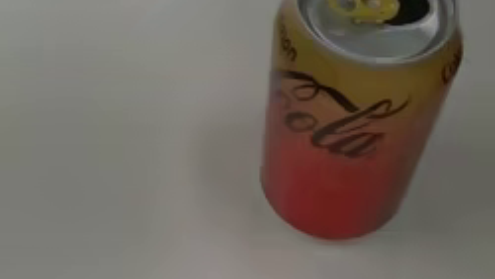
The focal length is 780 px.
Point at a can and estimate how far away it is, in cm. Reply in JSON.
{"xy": [361, 62], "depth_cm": 24.9}
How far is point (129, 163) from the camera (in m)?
0.369
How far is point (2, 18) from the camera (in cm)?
41.7
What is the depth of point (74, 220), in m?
0.354
